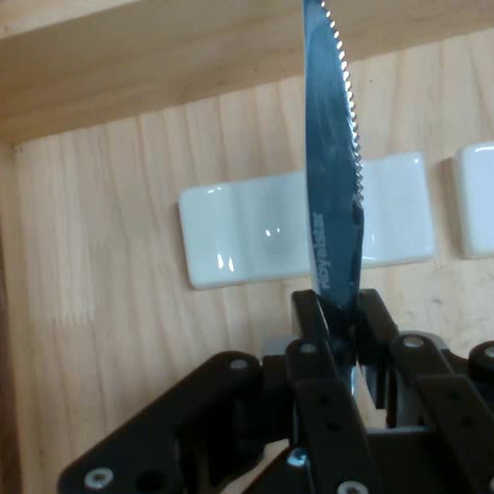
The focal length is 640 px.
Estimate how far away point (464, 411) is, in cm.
11.2
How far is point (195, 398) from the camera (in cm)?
13.1
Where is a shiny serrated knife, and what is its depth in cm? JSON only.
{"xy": [332, 148], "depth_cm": 17.6}
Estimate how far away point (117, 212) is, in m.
0.299
